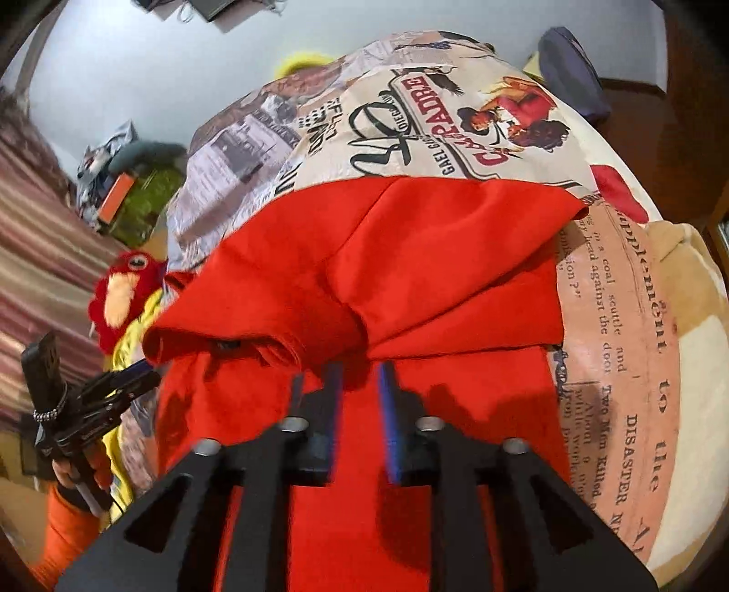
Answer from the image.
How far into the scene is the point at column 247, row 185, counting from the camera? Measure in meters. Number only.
0.456
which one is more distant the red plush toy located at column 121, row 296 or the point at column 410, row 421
red plush toy located at column 121, row 296
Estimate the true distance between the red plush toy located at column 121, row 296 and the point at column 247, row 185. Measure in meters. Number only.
0.426
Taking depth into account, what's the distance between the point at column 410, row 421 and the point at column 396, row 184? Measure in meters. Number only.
0.181
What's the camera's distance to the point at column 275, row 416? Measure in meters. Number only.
0.192
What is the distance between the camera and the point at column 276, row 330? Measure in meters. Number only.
0.158
